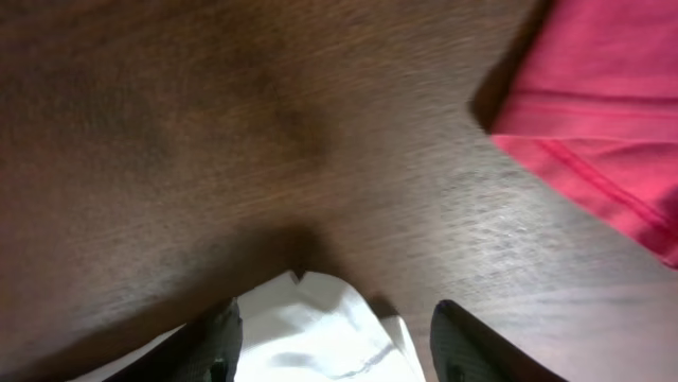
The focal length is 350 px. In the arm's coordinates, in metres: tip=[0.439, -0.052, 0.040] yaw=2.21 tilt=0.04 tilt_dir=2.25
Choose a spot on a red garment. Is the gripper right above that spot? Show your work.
Red garment: pixel (587, 126)
Going straight down, the gripper lands at: (331, 225)
Error right in the image ≈ 0.091 m
Error up in the image ≈ 0.042 m
Image right, in the arm's axes = (cos(yaw), sin(yaw)) = (cos(2.21), sin(2.21)) = (-0.597, 0.803)
Image up, in the arm's axes = (-sin(yaw), cos(yaw)) = (-0.803, -0.597)
Move = error right · image right + error up · image up = 0.091 · (-0.597, 0.803) + 0.042 · (-0.803, -0.597) = (-0.088, 0.048) m
Target = tip + move = (0.439, -0.052) + (-0.088, 0.048) = (0.351, -0.004) m
Distance to move = √((-0.088)² + 0.048²) = 0.100 m
Lined up (within 0.02 m)? 0.100 ≥ 0.02, so no
